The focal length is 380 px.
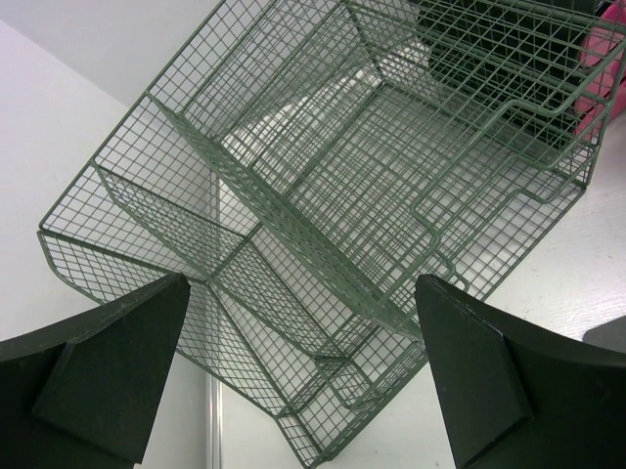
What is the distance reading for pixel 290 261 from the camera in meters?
0.521

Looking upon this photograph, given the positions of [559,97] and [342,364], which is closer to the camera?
[559,97]

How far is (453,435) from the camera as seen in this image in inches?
4.41

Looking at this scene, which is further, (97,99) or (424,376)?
(97,99)

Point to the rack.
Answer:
[342, 195]

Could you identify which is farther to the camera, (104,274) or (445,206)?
(445,206)

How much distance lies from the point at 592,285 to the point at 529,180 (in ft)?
0.398

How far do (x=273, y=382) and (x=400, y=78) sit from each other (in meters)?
0.435

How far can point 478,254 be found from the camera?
0.403 metres

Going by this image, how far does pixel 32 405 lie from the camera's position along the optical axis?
6.9 centimetres

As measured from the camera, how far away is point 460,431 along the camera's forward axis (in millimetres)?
106

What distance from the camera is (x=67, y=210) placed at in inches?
20.57

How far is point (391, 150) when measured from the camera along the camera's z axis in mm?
496

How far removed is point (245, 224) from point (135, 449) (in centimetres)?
48.8

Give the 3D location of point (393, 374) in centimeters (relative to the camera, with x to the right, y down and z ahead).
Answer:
(8.3, 14.3, 40.4)

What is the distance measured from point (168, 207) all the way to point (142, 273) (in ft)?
0.320

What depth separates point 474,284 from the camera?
15.67 inches

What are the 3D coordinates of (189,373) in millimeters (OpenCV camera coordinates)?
(-206, 219, 621)
